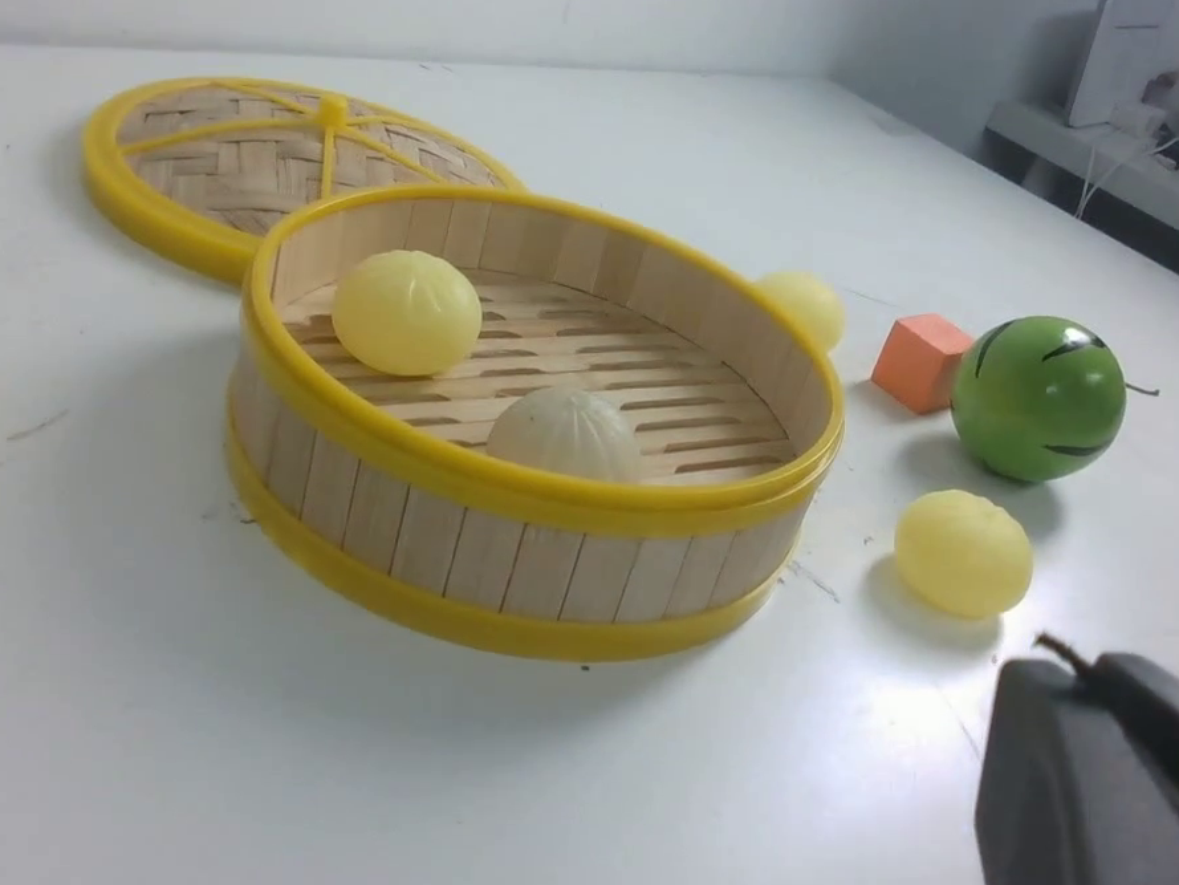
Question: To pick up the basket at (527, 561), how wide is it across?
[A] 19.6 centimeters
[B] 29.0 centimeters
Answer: A

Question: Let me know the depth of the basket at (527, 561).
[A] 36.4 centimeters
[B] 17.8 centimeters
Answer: A

